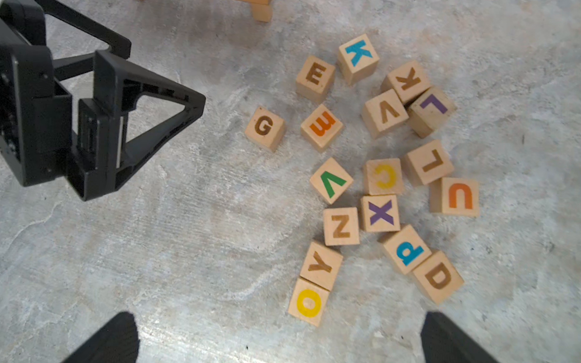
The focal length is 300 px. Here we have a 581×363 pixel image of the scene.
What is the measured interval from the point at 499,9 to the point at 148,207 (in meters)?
0.416

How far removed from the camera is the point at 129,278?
0.312 m

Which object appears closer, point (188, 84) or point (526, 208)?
point (526, 208)

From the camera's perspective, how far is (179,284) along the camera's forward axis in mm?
306

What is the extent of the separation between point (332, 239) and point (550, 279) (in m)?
0.198

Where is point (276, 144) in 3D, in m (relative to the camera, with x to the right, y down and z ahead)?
(-0.015, -0.035, 0.296)

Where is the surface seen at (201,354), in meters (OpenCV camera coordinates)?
(-0.086, 0.153, 0.298)

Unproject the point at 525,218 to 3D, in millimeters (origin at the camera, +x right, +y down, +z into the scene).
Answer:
(217, 31, 283)

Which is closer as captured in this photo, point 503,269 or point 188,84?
point 503,269

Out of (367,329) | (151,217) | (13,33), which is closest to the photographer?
(13,33)

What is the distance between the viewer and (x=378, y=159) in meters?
0.300

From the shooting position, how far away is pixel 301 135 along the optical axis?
0.309 metres

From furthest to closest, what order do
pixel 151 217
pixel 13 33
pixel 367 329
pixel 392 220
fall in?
pixel 151 217 → pixel 367 329 → pixel 392 220 → pixel 13 33

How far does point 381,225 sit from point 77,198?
0.318 m

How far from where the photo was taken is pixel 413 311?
284mm

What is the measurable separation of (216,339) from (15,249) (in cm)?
23.9

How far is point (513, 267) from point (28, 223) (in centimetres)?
49.2

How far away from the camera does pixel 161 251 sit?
0.311m

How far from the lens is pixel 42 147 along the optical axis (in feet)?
0.459

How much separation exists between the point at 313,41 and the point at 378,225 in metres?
0.194

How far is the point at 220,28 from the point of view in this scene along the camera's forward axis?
0.330m

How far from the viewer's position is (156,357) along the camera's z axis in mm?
302

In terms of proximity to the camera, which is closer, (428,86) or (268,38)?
(428,86)
